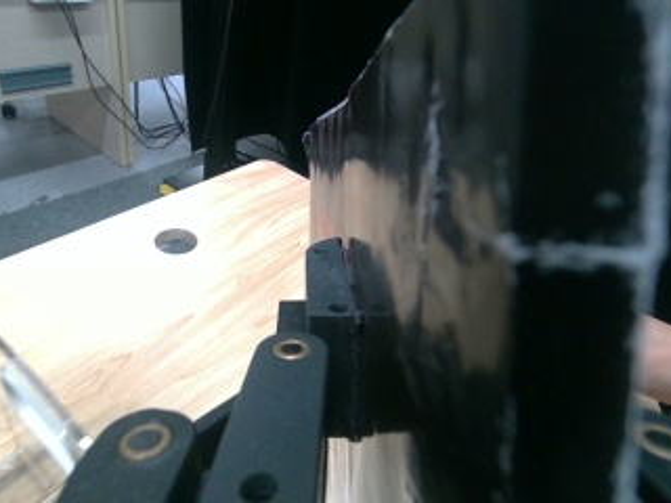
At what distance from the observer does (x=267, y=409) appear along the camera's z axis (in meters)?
0.062

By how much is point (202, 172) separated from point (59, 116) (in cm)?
69.1

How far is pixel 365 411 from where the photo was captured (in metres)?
0.090

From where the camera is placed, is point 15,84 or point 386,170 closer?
point 386,170

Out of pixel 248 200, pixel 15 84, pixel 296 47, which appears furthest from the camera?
pixel 296 47

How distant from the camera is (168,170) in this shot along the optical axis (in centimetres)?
172.4

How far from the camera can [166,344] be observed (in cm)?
40.4

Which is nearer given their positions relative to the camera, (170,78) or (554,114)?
(554,114)

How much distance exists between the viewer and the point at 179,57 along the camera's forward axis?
166.8 cm

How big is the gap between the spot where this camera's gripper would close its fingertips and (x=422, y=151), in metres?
0.055

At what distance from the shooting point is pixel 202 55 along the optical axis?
1402 mm

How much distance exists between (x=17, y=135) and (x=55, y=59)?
0.579m

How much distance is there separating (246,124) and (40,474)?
1499mm

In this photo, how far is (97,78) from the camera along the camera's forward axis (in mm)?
1438

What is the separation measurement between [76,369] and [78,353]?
0.057 feet

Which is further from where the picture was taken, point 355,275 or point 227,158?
point 227,158

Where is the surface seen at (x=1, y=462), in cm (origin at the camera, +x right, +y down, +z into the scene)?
(-23.0, 14.5, 29.5)

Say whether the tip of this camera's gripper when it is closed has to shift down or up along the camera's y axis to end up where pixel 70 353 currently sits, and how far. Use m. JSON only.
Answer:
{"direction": "down", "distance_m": 0.081}

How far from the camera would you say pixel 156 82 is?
1700 millimetres

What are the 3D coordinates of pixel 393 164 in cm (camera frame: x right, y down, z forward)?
(0.9, -1.4, 7.6)

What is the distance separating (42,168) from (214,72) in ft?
2.401

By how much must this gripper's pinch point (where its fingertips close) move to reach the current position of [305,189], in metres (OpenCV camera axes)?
(-0.049, -0.099, 0.566)

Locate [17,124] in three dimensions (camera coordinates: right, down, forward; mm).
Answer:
(-1303, -521, 1763)

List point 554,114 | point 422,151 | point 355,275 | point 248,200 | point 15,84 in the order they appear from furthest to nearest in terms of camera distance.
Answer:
point 15,84 > point 248,200 > point 355,275 > point 422,151 > point 554,114

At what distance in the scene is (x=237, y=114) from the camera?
61.63 inches

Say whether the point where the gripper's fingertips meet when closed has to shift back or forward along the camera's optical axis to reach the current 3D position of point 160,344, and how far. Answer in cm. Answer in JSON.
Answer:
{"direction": "forward", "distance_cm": 29.0}

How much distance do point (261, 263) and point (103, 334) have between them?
0.187 meters
